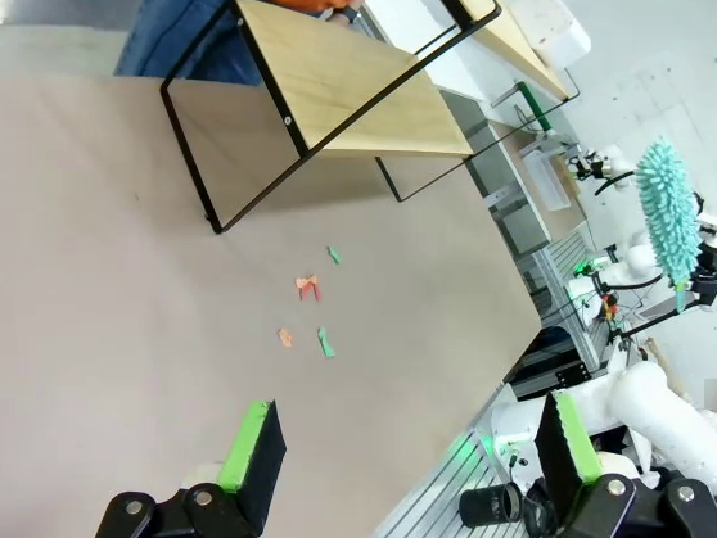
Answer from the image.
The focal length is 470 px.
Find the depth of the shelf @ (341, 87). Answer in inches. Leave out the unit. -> 19.0
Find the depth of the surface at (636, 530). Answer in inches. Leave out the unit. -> 3.2
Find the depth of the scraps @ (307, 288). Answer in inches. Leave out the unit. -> 22.0
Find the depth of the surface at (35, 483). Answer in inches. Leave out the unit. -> 10.2
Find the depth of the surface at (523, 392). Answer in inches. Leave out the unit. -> 82.1
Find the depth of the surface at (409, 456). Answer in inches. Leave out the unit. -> 22.1
